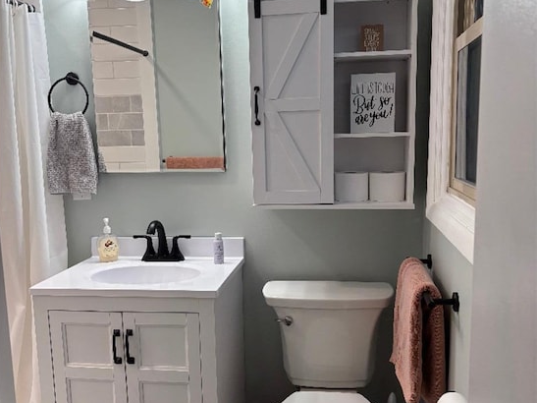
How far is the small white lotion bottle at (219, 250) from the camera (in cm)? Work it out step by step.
Edges: (218, 232), (218, 264)
Actual size ≈ 12.7 cm
Size in the image = 264 - 232 = 32 px
Focal length ≈ 570 px
Distance from the camera = focal length · actual size / size in the image = 570 · 12.7 / 32 = 226.2 cm
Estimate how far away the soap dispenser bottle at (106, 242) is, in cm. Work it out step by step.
Edges: (107, 217), (107, 262)
Actual size ≈ 18.6 cm
Size in the image = 262 - 217 = 45 px
Distance from the camera = focal length · actual size / size in the image = 570 · 18.6 / 45 = 235.6 cm
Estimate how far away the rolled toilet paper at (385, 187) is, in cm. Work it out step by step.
Edges: (368, 187), (405, 187)
Actual size ≈ 13.3 cm
Size in the image = 405 - 368 = 37 px
Distance from the camera = focal length · actual size / size in the image = 570 · 13.3 / 37 = 204.9 cm
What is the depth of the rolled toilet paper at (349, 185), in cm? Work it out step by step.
Edges: (334, 187), (368, 187)
Actual size ≈ 12.6 cm
Size in the image = 368 - 334 = 34 px
Distance from the camera = focal length · actual size / size in the image = 570 · 12.6 / 34 = 211.2 cm
